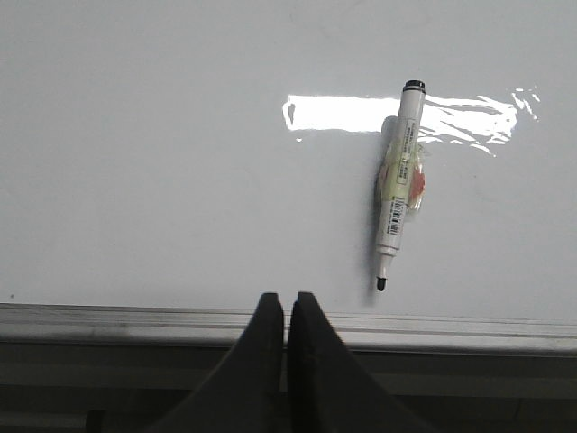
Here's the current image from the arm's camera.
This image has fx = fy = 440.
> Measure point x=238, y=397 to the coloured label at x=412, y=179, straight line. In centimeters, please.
22.9
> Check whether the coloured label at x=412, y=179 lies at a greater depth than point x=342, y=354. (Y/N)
Y
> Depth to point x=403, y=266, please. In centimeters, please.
28.8
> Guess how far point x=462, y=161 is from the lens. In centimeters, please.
30.8
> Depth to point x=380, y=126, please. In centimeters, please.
30.7
